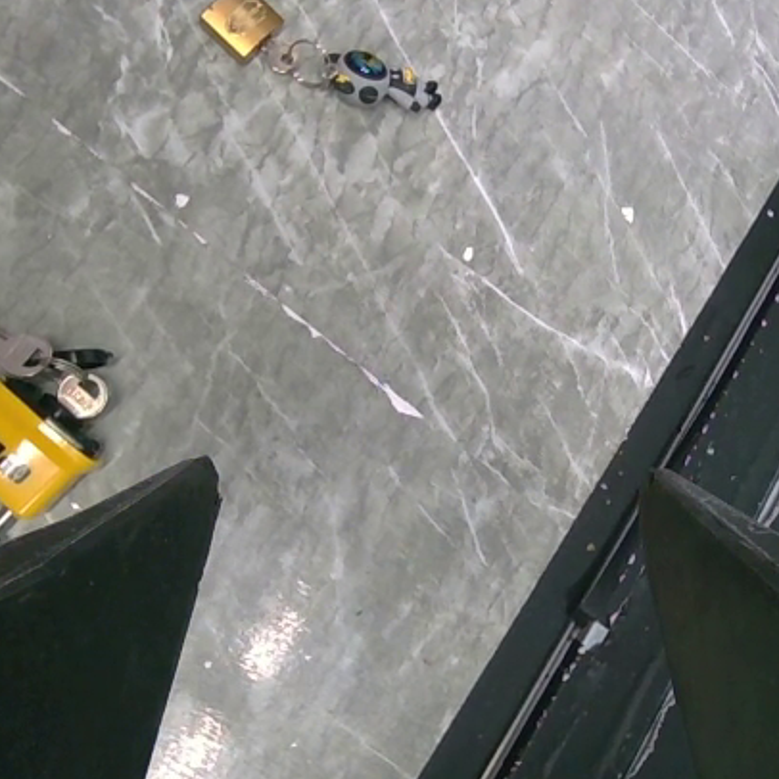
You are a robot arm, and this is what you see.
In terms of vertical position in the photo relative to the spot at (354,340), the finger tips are further down.
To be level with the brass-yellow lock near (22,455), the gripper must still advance 80 millimetres.
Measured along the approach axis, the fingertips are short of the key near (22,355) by 114 millimetres.
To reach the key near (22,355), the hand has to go left.
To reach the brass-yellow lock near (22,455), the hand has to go left.
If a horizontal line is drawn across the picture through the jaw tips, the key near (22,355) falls above it.
